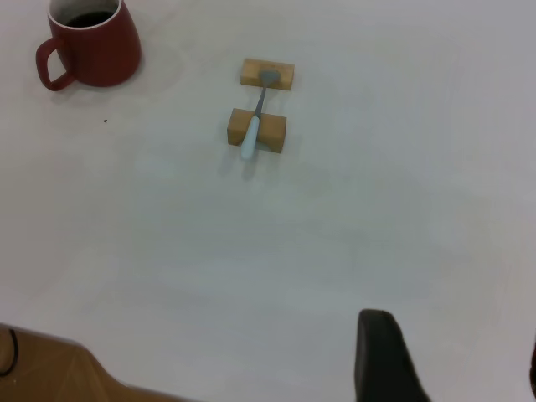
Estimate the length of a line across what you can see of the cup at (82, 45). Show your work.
Physical size: about 10.7 cm
Edge pixels: (40, 45), (140, 45)
Size in pixels = 140 - 40 = 100 px
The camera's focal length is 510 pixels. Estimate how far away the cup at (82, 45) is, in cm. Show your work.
Depth = focal length * physical size / size in pixels = 510 * 10.7 / 100 = 54.6 cm
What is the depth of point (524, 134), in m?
0.585
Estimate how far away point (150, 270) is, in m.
0.489
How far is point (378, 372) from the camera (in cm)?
9.5
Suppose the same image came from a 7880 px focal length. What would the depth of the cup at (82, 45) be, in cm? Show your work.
Depth = focal length * physical size / size in pixels = 7880 * 10.7 / 100 = 843.2 cm
